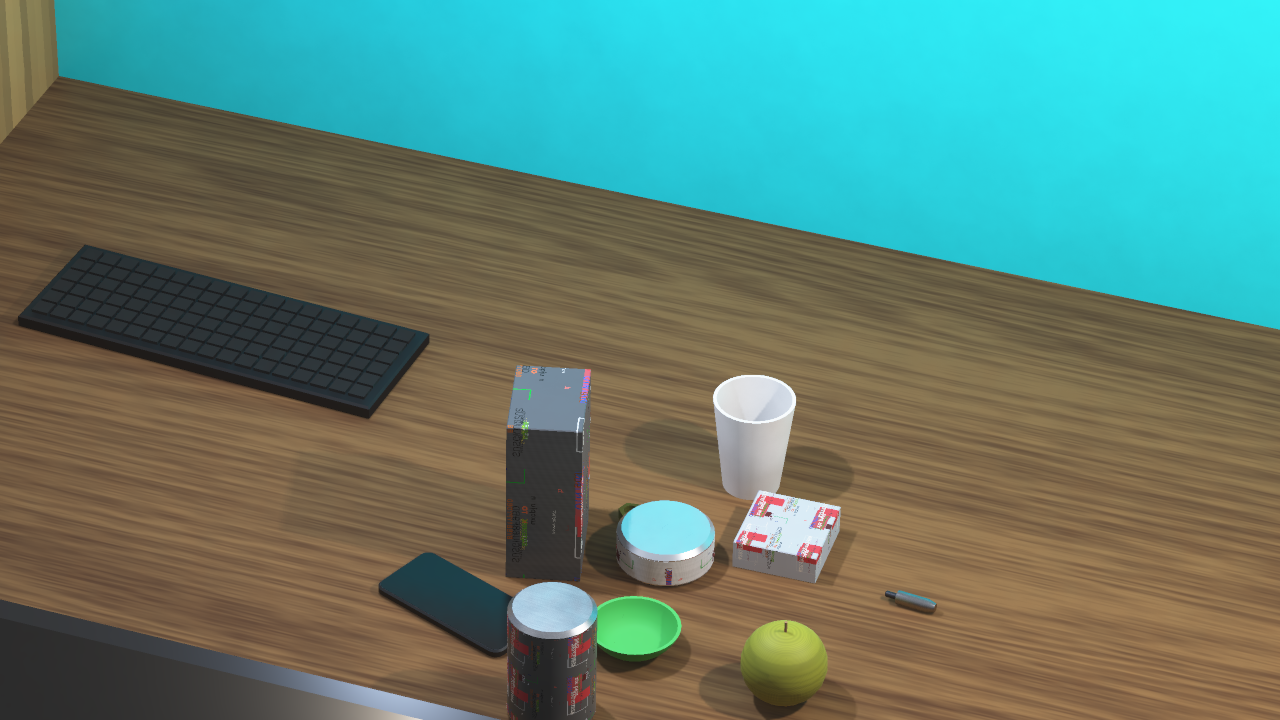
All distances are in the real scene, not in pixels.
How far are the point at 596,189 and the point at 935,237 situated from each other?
1.118 feet

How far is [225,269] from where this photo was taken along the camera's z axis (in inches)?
172.14

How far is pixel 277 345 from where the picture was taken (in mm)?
4244

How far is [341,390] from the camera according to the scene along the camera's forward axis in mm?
4188

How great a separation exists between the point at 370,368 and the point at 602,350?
8.64 inches

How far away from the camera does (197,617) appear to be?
3945mm

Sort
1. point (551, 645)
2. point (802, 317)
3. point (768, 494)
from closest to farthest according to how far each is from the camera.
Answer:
point (551, 645)
point (768, 494)
point (802, 317)

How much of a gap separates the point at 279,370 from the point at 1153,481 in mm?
795

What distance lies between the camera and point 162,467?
4117 millimetres

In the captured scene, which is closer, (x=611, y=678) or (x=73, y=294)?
(x=611, y=678)

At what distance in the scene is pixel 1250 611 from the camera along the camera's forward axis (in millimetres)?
3980

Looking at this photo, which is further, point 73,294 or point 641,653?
point 73,294

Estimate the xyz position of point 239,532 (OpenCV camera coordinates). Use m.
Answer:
(-0.349, 0.150, 4.042)

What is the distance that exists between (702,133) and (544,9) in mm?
191

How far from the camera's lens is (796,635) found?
12.583 feet

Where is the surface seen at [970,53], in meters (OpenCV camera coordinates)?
(0.305, -0.282, 4.272)

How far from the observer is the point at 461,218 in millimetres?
4451

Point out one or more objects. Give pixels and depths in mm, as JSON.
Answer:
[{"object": "can", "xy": [551, 653], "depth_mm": 3770}, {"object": "keyboard", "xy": [225, 330], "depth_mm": 4261}]
